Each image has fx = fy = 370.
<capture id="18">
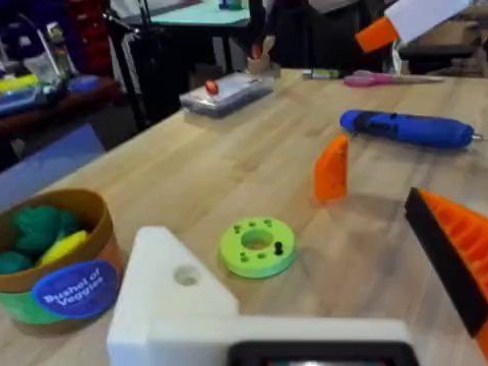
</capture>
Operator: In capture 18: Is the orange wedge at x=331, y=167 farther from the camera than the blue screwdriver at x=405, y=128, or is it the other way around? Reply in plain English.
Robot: In terms of distance to the camera, between the orange wedge at x=331, y=167 and the blue screwdriver at x=405, y=128 the larger belongs to the blue screwdriver.
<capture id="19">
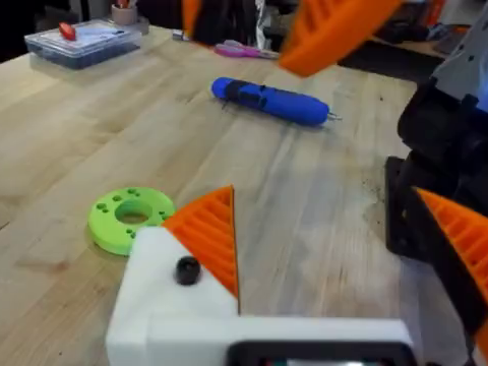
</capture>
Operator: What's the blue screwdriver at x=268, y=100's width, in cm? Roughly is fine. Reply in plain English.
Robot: To grasp the blue screwdriver at x=268, y=100, the gripper must open about 4 centimetres.
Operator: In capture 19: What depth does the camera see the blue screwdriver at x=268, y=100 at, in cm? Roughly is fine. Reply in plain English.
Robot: The blue screwdriver at x=268, y=100 appears at a camera distance of 61 centimetres.
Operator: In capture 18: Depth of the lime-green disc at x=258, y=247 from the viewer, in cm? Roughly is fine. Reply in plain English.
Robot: The lime-green disc at x=258, y=247 lies at roughly 44 centimetres from the camera.
